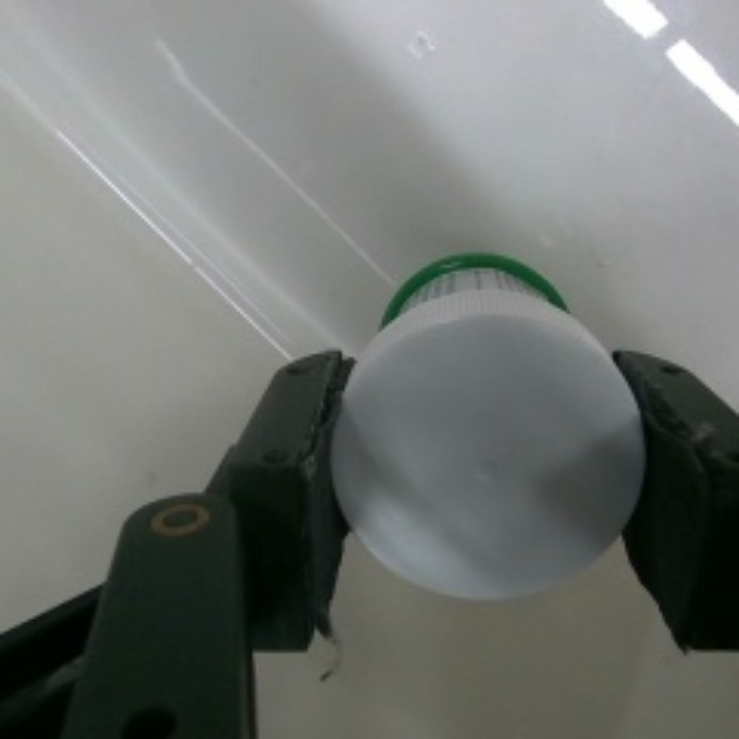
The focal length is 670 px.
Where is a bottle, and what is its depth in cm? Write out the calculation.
Position in the image: (481, 448)
Edges: (376, 334), (596, 554)
Size in the image = sqrt((596 - 376)^2 + (554 - 334)^2) = 311 px
Actual size: about 4.1 cm
Depth = focal length * actual size / size in the image = 670 * 4.1 / 311 = 8.8 cm
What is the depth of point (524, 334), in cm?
8.2
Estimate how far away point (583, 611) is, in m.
0.137
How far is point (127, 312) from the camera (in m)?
0.147
